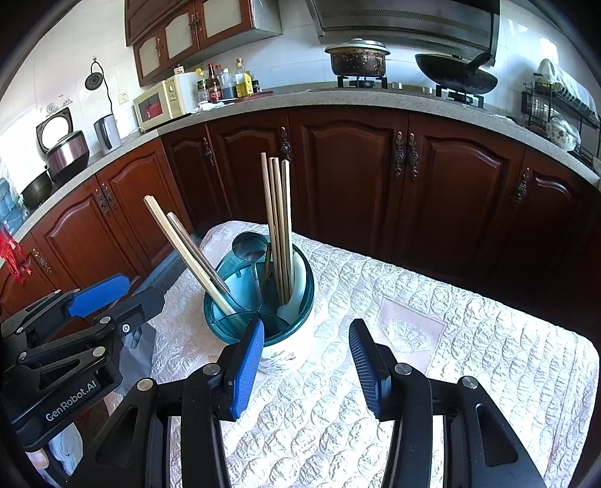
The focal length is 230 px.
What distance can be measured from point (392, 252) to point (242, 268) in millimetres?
753

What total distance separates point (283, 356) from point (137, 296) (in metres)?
0.156

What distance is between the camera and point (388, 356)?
90 mm

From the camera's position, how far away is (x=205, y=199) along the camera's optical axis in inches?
44.78

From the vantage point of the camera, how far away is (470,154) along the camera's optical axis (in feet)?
1.638

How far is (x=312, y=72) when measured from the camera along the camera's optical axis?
0.924 meters

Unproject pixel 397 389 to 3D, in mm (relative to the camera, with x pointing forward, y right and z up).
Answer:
(72, 35, -46)

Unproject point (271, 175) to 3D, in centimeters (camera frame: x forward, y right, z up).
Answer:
(22.7, -3.3, 9.6)

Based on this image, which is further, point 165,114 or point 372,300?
point 165,114

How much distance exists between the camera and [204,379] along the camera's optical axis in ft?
0.239

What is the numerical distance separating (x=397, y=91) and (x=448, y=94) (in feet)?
0.985

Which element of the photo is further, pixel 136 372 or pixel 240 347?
pixel 136 372

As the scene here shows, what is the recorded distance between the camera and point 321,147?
71.4 centimetres

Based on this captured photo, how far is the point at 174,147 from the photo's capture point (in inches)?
37.57

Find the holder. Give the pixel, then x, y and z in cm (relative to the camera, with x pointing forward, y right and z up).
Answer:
(289,349), at (22.1, -1.3, -8.2)

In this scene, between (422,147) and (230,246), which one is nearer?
(230,246)

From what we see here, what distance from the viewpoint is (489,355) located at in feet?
0.743

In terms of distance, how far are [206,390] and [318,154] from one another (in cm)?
80.5
